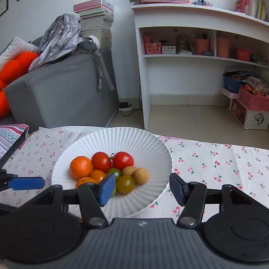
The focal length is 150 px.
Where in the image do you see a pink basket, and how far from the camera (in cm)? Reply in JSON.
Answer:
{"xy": [257, 102], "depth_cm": 73.1}

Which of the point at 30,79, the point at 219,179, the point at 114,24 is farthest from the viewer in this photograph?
the point at 114,24

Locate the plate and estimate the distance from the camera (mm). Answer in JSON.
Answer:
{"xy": [123, 136], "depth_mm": 323}

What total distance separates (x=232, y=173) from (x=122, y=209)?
0.21m

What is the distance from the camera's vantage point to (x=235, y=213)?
0.166 ft

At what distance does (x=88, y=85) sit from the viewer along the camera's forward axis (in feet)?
2.37

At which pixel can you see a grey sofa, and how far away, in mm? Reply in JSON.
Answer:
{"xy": [61, 89], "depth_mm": 518}

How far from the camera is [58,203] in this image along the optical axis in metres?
0.06

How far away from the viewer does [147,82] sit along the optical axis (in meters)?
1.09

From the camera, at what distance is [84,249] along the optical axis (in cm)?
3.7

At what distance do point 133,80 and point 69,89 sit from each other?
693 millimetres

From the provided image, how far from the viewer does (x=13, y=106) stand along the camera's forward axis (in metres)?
0.44

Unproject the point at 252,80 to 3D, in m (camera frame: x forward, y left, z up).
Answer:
(0.751, -0.776, 0.374)

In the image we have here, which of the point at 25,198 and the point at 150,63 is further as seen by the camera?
the point at 150,63

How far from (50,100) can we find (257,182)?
621 millimetres

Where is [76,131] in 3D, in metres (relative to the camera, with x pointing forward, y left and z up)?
(0.431, 0.169, 0.010)

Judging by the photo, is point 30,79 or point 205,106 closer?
point 30,79

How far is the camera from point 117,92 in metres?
1.15

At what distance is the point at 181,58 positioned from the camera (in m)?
1.05

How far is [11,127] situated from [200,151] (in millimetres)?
599
